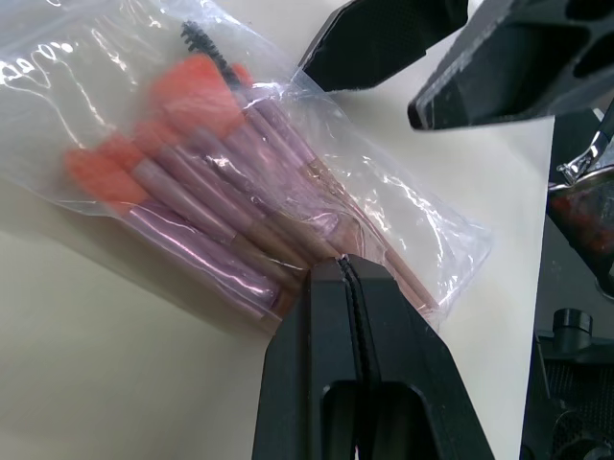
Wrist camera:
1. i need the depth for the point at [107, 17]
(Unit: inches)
3.8 in
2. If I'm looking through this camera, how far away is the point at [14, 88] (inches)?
3.1 in
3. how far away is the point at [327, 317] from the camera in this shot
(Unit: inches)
2.6 in
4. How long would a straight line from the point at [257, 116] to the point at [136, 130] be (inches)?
1.3 in
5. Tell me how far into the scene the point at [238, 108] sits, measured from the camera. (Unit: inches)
4.0 in
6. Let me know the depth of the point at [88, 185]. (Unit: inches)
3.2 in
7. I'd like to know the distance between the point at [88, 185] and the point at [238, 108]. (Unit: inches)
1.7 in
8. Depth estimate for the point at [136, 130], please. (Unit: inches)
3.5 in
